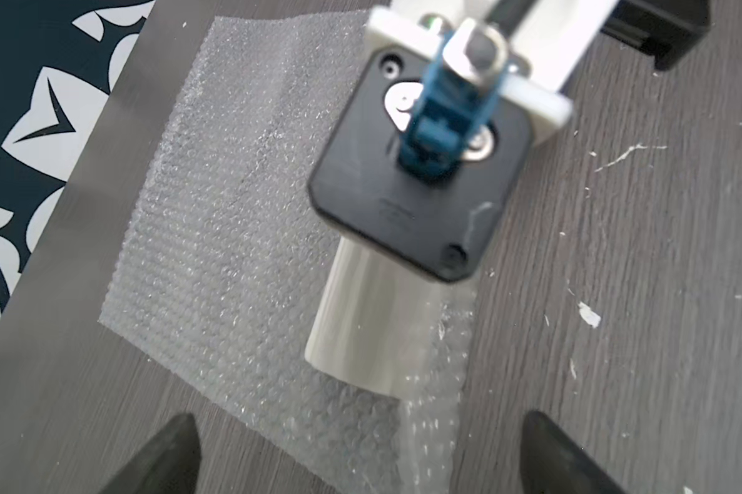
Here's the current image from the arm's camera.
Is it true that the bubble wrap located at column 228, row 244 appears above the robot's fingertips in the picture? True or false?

True.

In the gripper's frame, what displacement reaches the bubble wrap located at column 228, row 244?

92 mm to the left / 88 mm down / 219 mm forward.

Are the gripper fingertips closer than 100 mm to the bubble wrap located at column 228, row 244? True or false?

False.

